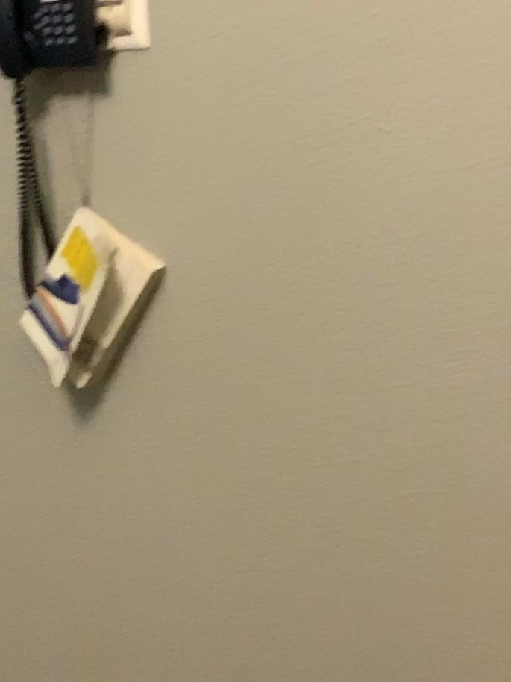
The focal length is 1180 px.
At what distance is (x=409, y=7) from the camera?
134cm

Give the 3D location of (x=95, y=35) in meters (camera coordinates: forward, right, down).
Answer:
(1.53, -0.21, -0.40)

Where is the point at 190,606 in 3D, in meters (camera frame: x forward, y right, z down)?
(1.71, -0.09, 0.37)

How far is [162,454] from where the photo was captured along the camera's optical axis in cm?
167

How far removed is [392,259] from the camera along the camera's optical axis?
4.70 feet

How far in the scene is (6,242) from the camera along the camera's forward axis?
67.1 inches

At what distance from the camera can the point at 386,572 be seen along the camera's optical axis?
154 cm

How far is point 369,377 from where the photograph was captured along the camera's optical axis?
4.88ft

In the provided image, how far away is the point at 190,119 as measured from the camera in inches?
59.6

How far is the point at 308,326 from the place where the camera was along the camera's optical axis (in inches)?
59.4

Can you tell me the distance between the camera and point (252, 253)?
4.99 ft

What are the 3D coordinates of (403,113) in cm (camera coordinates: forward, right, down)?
(138, 17, -26)
